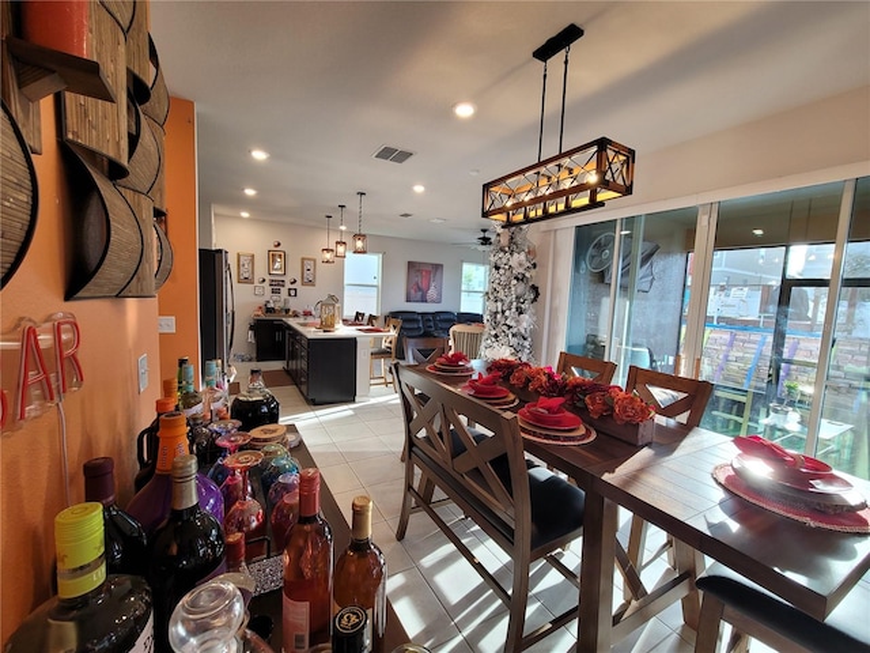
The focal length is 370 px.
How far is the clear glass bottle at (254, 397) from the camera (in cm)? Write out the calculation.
Endpoints: (251, 370), (251, 430)
Physical span: about 23.1 cm
Apparent span = 430 - 370 = 60 px
Depth = focal length * physical span / apparent span = 370 * 23.1 / 60 = 142.4 cm
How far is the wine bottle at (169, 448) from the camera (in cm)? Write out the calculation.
Endpoints: (161, 416), (161, 525)
Physical span: about 21.0 cm
Apparent span = 525 - 416 = 109 px
Depth = focal length * physical span / apparent span = 370 * 21.0 / 109 = 71.3 cm
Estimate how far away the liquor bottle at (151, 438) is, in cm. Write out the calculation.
Endpoints: (166, 397), (134, 489)
Physical span: about 25.1 cm
Apparent span = sqrt((166 - 134)^2 + (489 - 397)^2) = 97 px
Depth = focal length * physical span / apparent span = 370 * 25.1 / 97 = 95.7 cm
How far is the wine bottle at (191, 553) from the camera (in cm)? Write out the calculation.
Endpoints: (188, 454), (171, 652)
Physical span: about 31.0 cm
Apparent span = sqrt((188 - 171)^2 + (652 - 454)^2) = 199 px
Depth = focal length * physical span / apparent span = 370 * 31.0 / 199 = 57.6 cm
